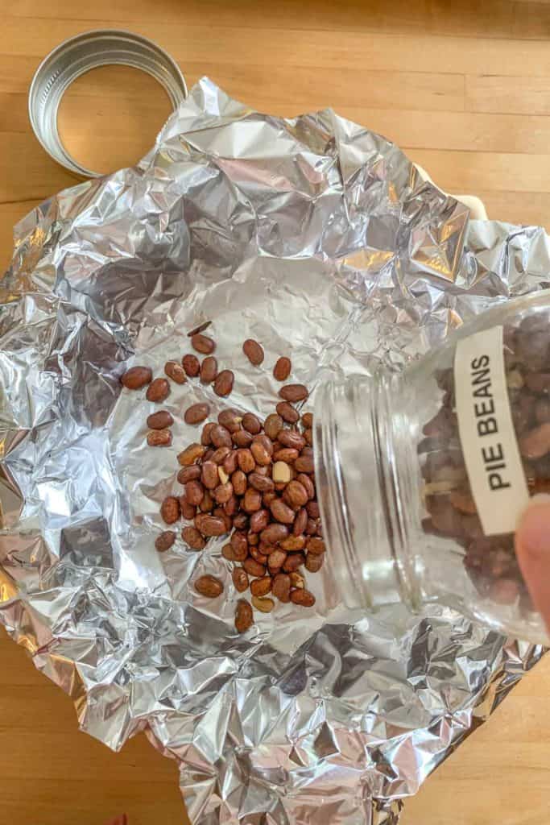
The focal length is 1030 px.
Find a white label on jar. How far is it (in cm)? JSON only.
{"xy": [489, 431], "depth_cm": 29.8}
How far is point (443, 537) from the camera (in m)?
0.319
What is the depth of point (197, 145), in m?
0.399
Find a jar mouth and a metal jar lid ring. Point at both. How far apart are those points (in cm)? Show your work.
Jar mouth: at (360, 492), depth ≈ 33.6 cm
Metal jar lid ring: at (81, 64), depth ≈ 43.4 cm
Offset in the image plane ≈ 20.4 cm
Depth offset = 43.4 − 33.6 = 9.8 cm
Total distance = √(offset in the image plane² + depth offset²) = √(20.4² + 9.8²) = 22.6 cm
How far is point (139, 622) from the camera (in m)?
0.397
